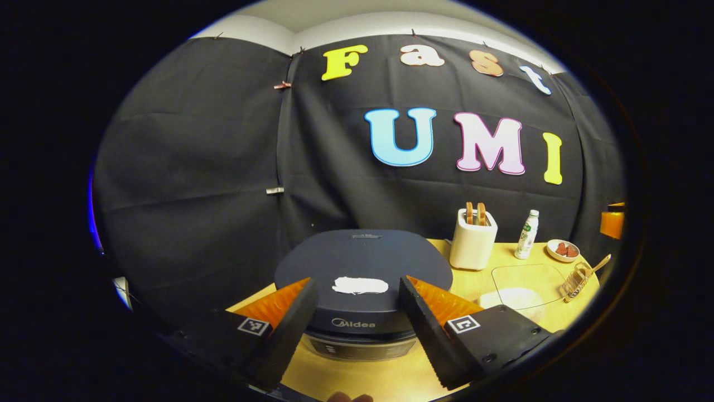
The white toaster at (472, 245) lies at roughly 17.6 in from the camera.
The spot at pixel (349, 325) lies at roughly 5.3 in from the camera.
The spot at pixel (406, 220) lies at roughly 33.0 in from the camera.
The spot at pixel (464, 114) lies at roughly 24.5 in from the camera.
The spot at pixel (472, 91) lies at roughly 22.2 in from the camera.
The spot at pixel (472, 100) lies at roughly 22.8 in from the camera.
